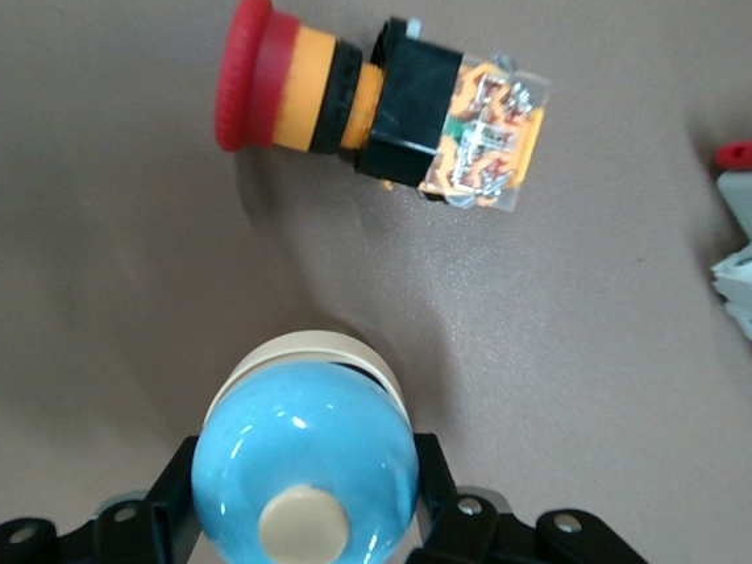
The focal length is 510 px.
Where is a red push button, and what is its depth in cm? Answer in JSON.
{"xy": [374, 103], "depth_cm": 12.0}
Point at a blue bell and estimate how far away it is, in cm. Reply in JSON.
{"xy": [304, 464], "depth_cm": 11.4}
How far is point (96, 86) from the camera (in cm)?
14.4
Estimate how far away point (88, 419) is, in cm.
15.9
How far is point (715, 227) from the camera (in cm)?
15.4
